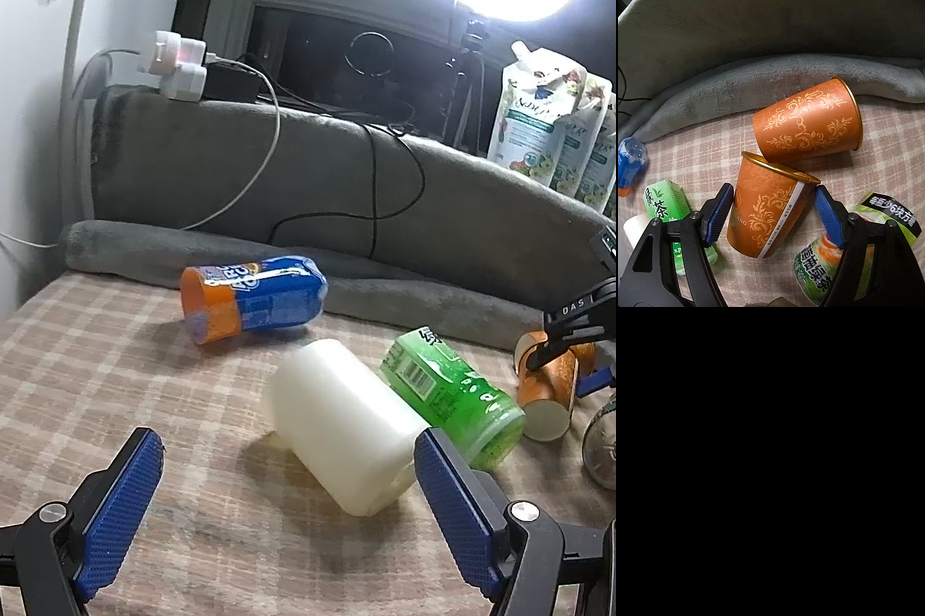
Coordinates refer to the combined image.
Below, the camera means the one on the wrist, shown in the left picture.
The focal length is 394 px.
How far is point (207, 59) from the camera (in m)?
0.388
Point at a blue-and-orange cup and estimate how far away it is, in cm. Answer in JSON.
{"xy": [252, 302], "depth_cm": 32.6}
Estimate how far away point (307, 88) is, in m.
1.033
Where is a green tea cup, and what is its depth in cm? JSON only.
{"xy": [450, 395], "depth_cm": 26.3}
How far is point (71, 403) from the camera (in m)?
0.252
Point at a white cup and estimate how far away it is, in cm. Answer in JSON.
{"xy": [348, 427], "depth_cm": 20.8}
